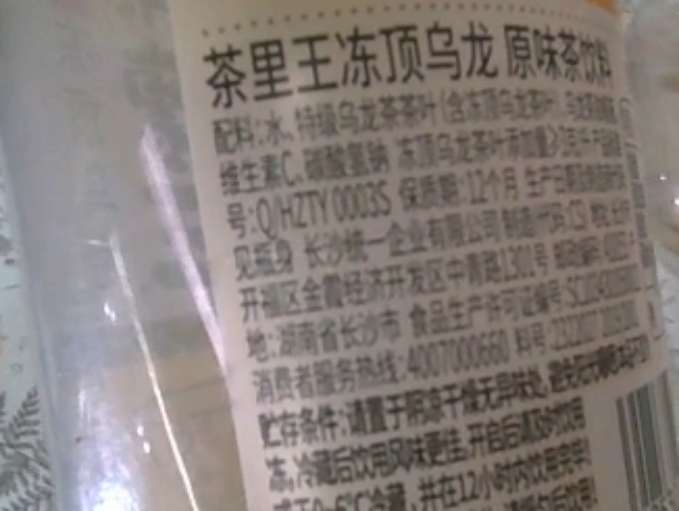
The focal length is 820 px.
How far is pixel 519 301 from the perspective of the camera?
55 millimetres

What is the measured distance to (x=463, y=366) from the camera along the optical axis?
0.05m

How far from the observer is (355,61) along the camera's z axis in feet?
0.18

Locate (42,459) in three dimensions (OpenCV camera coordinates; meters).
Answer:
(-0.131, 0.091, 0.364)

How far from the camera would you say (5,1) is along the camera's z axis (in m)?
0.06

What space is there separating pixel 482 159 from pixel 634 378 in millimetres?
21

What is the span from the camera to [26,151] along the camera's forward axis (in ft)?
0.21

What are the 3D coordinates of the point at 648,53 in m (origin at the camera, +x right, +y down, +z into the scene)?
(0.124, -0.081, 0.322)

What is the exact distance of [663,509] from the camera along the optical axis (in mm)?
61

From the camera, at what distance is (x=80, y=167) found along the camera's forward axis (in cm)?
6.2

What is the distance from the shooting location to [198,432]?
55 mm

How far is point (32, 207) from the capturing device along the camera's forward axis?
66 mm

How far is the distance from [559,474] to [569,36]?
0.105ft

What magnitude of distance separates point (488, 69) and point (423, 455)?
0.03m

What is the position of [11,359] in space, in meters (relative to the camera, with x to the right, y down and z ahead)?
(-0.154, 0.049, 0.390)
